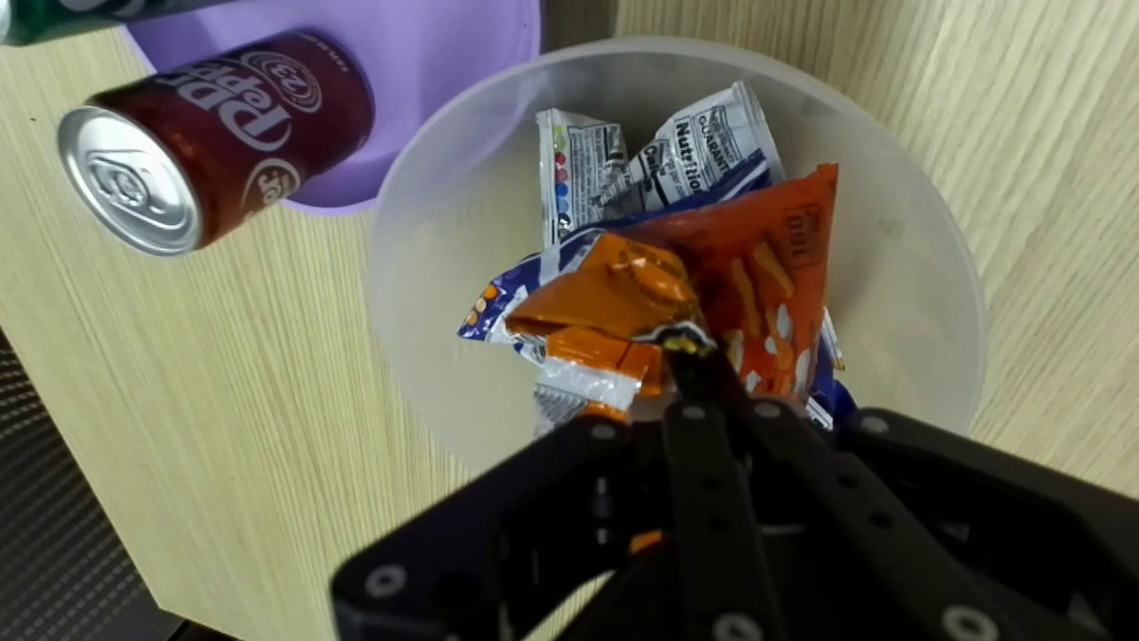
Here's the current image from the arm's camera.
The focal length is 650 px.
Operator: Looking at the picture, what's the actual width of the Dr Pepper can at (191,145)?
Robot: Best guess: 5.5 centimetres.
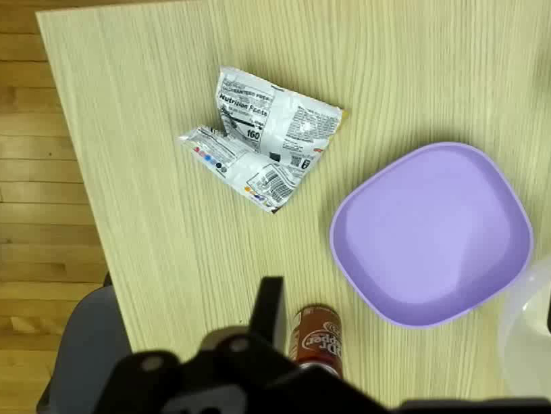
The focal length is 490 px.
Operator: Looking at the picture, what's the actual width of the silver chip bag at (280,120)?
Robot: Best guess: 6.1 centimetres.
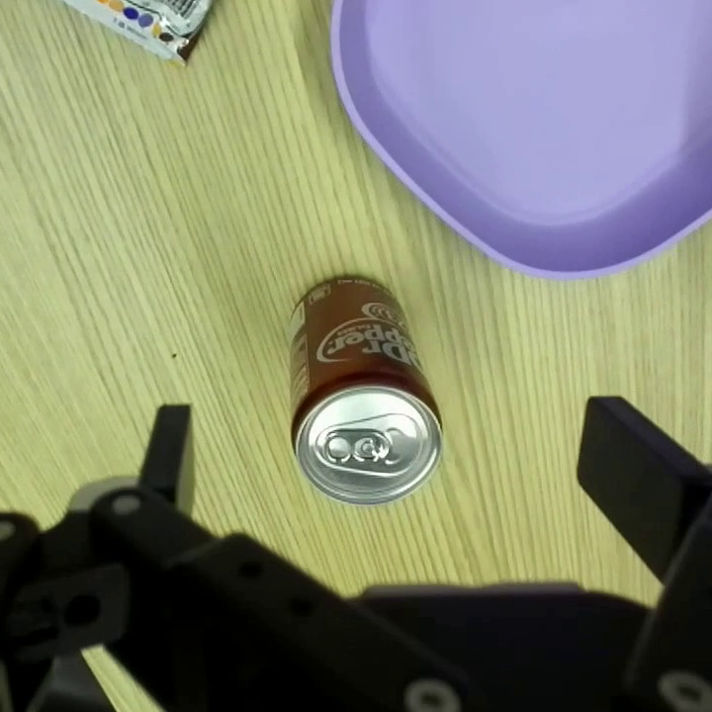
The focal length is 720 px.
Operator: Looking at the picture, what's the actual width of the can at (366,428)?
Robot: Best guess: 5.1 centimetres.
